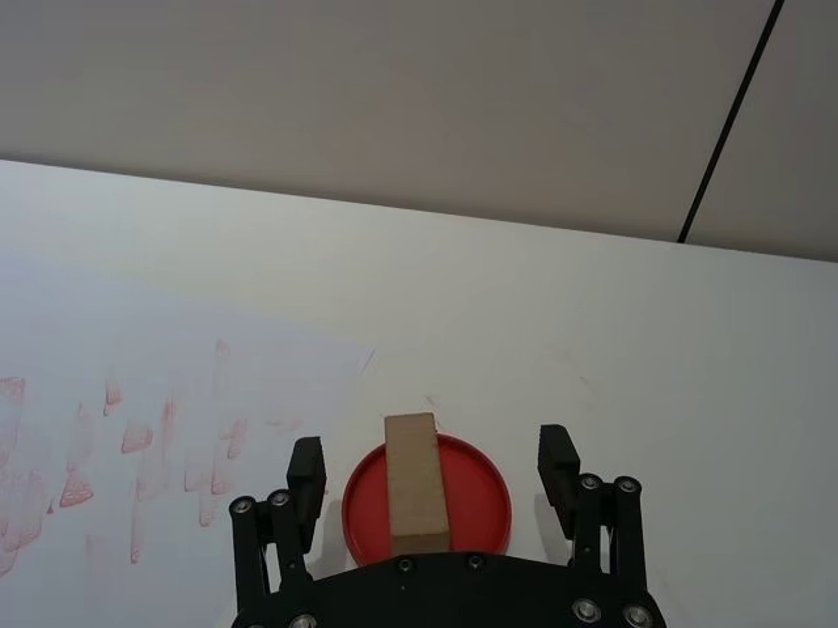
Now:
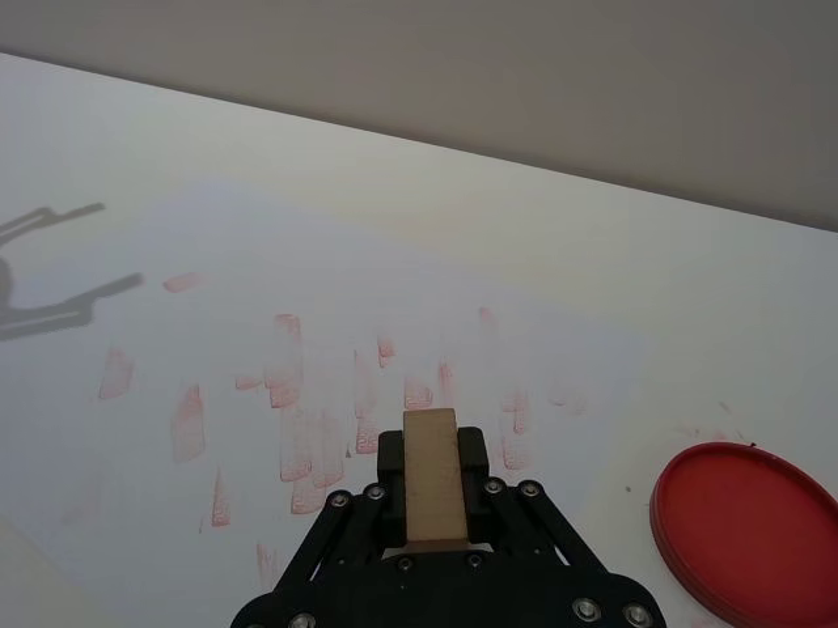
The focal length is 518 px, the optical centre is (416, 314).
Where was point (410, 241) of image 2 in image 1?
[158, 286]
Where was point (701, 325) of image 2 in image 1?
[418, 330]
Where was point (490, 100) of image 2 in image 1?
[248, 141]
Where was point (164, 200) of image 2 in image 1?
out of view
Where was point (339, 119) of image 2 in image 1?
[114, 170]
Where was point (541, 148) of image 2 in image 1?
[304, 181]
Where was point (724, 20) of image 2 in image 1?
[417, 60]
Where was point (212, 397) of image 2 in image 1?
out of view
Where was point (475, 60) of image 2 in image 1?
[224, 106]
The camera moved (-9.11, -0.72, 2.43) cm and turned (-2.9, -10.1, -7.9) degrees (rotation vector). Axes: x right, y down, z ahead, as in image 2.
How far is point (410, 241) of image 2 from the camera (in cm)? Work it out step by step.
In image 1: (158, 286)
Lens distortion: small
With the camera's turn undone = (158, 286) rotated by (2.9, 10.1, 7.9) degrees = (270, 235)
Disparity in x = 270 - 410 = -140 px
Pixels from centre = 270 - 416 = -146 px
Depth = (focal length * move right - pixels from centre * move ahead) / disparity = (518 * (-9.11) - (-146) * 2.43) / (-140) = (-4718.98 - (-354.78)) / (-140) = -4364.2 / (-140) = 31.2 cm
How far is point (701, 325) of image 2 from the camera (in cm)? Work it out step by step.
In image 1: (418, 330)
Lens distortion: small
With the camera's turn undone = (418, 330) rotated by (2.9, 10.1, 7.9) degrees = (510, 310)
Disparity in x = 510 - 701 = -191 px
Pixels from centre = 510 - 416 = 94 px
Depth = (focal length * move right - pixels from centre * move ahead) / disparity = (518 * (-9.11) - 94 * 2.43) / (-191) = (-4718.98 - 228.42) / (-191) = -4947.4 / (-191) = 25.9 cm
